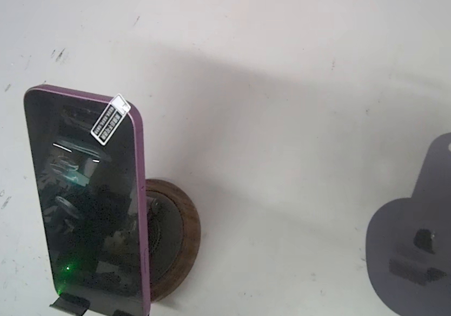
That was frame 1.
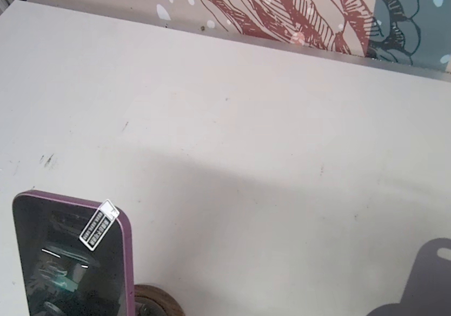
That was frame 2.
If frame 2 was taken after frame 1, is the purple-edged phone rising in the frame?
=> no
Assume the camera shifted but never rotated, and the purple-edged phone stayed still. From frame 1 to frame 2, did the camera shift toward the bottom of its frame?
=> no
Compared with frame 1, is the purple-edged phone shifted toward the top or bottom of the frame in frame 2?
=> bottom
